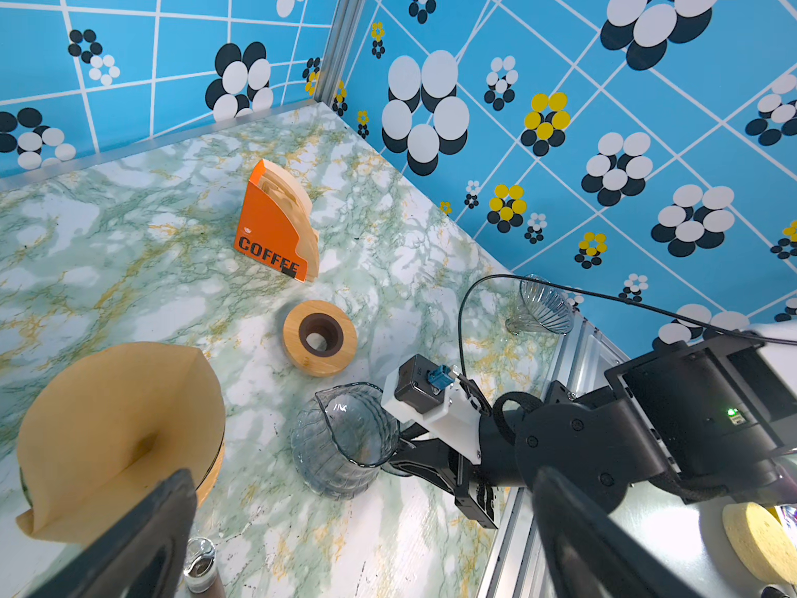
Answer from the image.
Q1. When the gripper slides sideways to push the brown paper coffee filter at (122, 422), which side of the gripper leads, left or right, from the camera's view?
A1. left

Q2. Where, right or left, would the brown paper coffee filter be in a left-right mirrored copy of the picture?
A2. right

